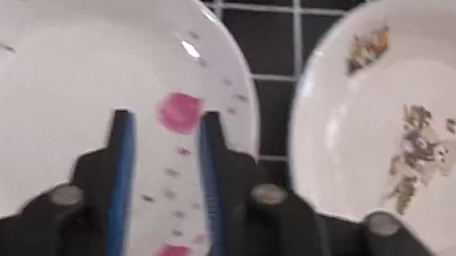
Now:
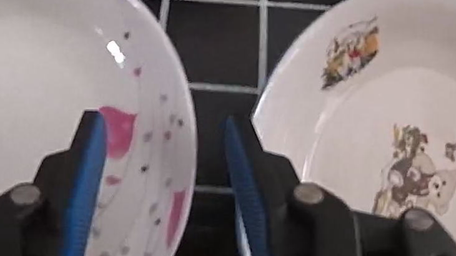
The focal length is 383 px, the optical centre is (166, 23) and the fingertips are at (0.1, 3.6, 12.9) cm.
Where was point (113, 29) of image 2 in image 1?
[184, 31]
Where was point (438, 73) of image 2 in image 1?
[439, 63]
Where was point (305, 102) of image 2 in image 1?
[332, 87]
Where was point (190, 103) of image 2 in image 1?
[250, 88]
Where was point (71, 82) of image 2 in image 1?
[144, 74]
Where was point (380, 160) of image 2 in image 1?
[393, 132]
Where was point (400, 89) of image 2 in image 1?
[408, 76]
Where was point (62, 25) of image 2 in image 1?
[138, 29]
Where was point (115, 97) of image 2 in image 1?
[183, 85]
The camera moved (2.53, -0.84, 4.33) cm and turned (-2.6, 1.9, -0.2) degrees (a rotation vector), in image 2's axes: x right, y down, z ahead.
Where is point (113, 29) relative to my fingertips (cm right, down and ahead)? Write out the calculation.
Match in image 1: (184, 31)
Lens distortion: small
With the camera's turn undone = (184, 31) rotated by (2.6, -1.9, 0.2) degrees = (171, 14)
Disparity in x = 171 − 113 = 58 px
Pixels from centre = 171 − 166 = 5 px
Depth = (focal length × move right − pixels from centre × move ahead) ÷ disparity = (383 × 2.53 − 5 × 4.33) ÷ 58 = (968.99 − 21.65) ÷ 58 = 947.34 ÷ 58 = 16.3 cm
Right of the camera = (x − centre x) × depth ÷ focal length = (113 − 166) × 16.3 ÷ 383 = -2.3 cm
Down from the camera = (y − centre y) × depth ÷ focal length = (29 − 23) × 16.3 ÷ 383 = 0.3 cm
Offset = (right, down, depth) − fingertips = (-2.3, 0.3, 16.3) − (0.1, 3.6, 12.9) = (-2.4, -3.3, 3.4) cm
Between the fingers? no
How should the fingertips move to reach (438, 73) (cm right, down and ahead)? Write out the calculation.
Match in image 1: (439, 63)
Lens distortion: significant, but it mostly cancels in the depth
With the camera's turn undone = (439, 63) rotated by (2.6, -1.9, 0.2) degrees = (419, 46)
Disparity in y = 46 − 73 = -27 px
Pixels from centre = 46 − 23 = 23 px
Depth = (focal length × move down − pixels from centre × move ahead) ÷ disparity = (383 × (-0.84) − 23 × 4.33) ÷ (-27) = (-321.72 − 99.59) ÷ (-27) = -421.31 ÷ (-27) = 15.6 cm
Right of the camera ≈ 13.7 cm
Down from the camera ≈ 2.5 cm
Offset = (right, down, depth) − fingertips = (13.7, 2.5, 15.6) − (0.1, 3.6, 12.9) = (13.6, -1.1, 2.7) cm
Between the fingers? no
